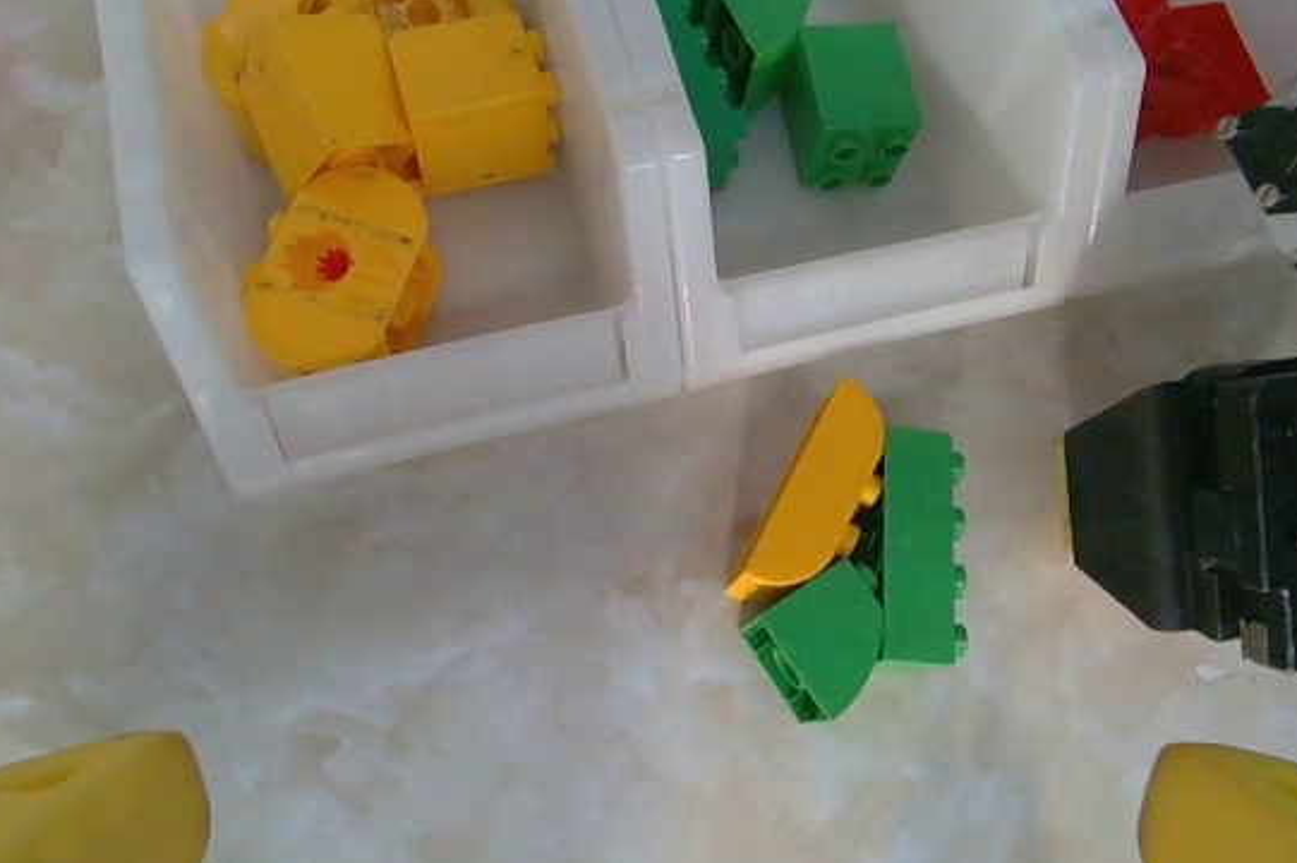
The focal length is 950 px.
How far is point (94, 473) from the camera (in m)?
0.266
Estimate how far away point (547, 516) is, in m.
0.275
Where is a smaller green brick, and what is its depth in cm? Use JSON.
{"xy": [849, 87], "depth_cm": 28.6}
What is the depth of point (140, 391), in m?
0.274
